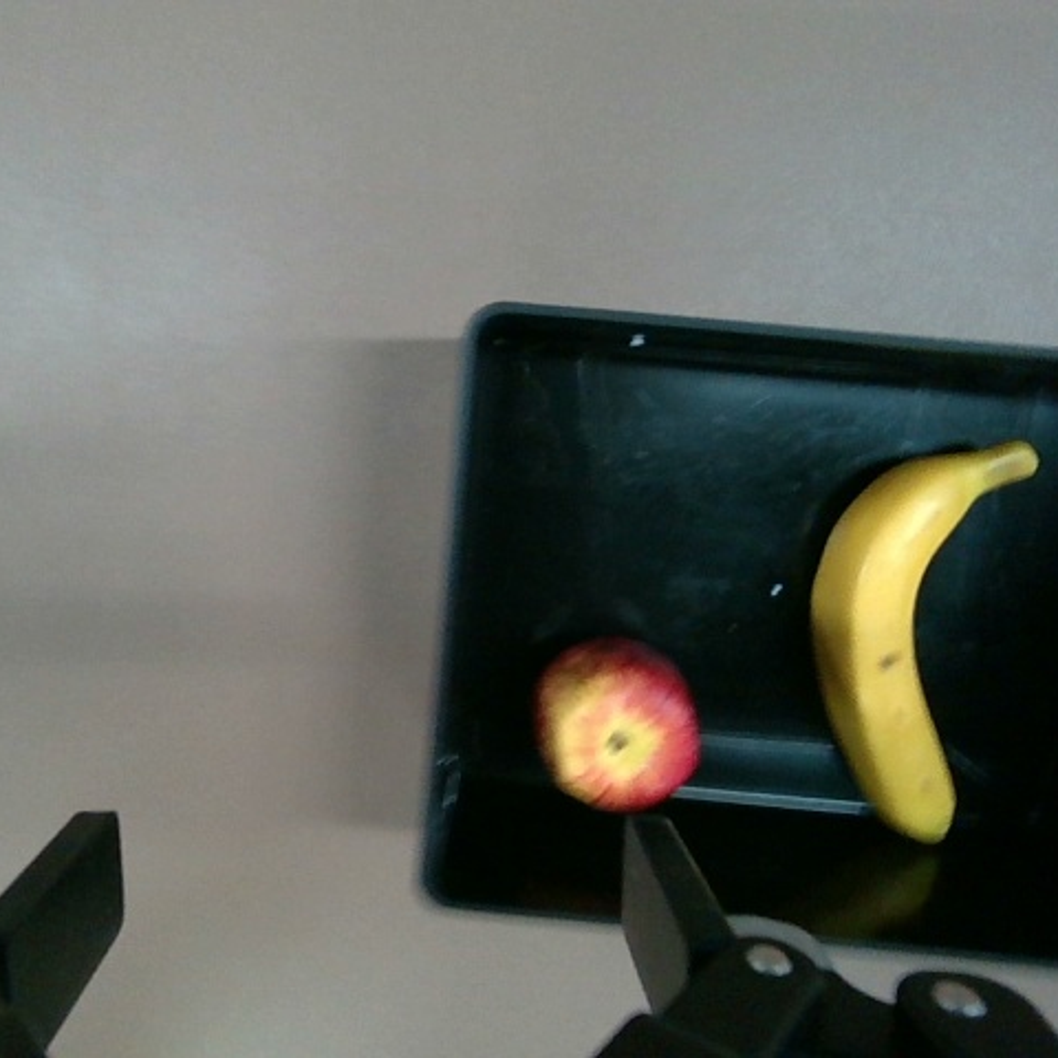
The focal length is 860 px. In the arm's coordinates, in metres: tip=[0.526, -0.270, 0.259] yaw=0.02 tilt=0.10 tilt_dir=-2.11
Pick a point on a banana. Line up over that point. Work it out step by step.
Banana: pixel (882, 545)
Where the gripper would land: (433, 572)
Error right in the picture ≈ 0.196 m
Error up in the picture ≈ 0.019 m
Picture right, in the arm's axes = (cos(yaw), sin(yaw)) = (cos(0.02), sin(0.02)) = (1.000, 0.020)
Picture up, in the arm's axes = (-sin(yaw), cos(yaw)) = (-0.020, 1.000)
Move = error right × picture right + error up × picture up = 0.196 × (1.000, 0.020) + 0.019 × (-0.020, 1.000) = (0.196, 0.023) m
New position = tip + move = (0.526, -0.270) + (0.196, 0.023) = (0.722, -0.247) m
Distance to move = √(0.196² + 0.023²) = 0.197 m
Lined up before moving (within 0.02 m)? 0.197 ≥ 0.02, so no
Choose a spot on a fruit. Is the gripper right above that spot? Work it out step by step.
Fruit: pixel (618, 721)
Where the gripper would land: (433, 572)
Error right in the picture ≈ 0.080 m
Error up in the picture ≈ -0.052 m
Picture right, in the arm's axes = (cos(yaw), sin(yaw)) = (cos(0.02), sin(0.02)) = (1.000, 0.020)
Picture up, in the arm's axes = (-sin(yaw), cos(yaw)) = (-0.020, 1.000)
Move = error right × picture right + error up × picture up = 0.080 × (1.000, 0.020) + (-0.052) × (-0.020, 1.000) = (0.081, -0.050) m
New position = tip + move = (0.526, -0.270) + (0.081, -0.050) = (0.607, -0.320) m
Distance to move = √(0.081² + (-0.050)²) = 0.095 m
Lined up (within 0.02 m)? 0.095 ≥ 0.02, so no
